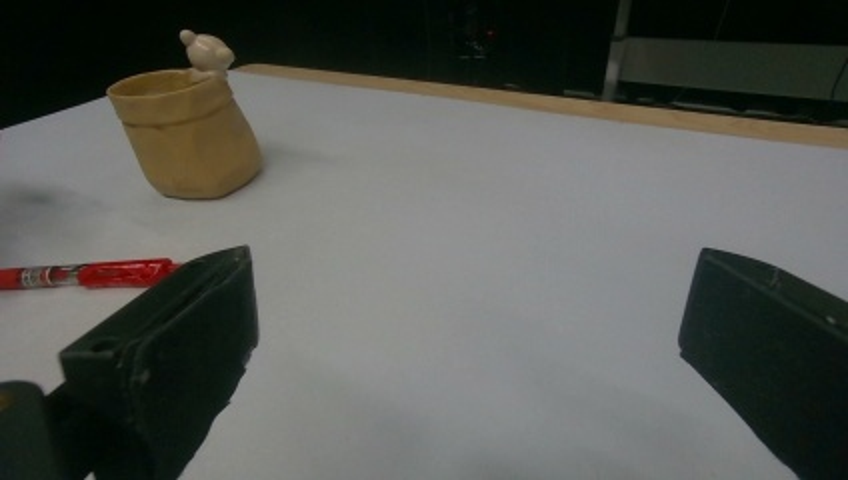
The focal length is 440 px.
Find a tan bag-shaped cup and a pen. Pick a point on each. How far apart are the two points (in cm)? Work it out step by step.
Tan bag-shaped cup: pixel (187, 129), depth: about 28.9 cm
Pen: pixel (85, 273), depth: about 24.2 cm
Difference in the image plane: about 9.8 cm
Depth difference = 28.9 - 24.2 = 4.7 cm
Straight-line distance = sqrt(difference in the image plane^2 + depth difference^2) = sqrt(9.8^2 + 4.7^2) = 10.9 cm
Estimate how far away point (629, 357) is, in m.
0.18
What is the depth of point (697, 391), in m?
0.17
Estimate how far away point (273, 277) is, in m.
0.24
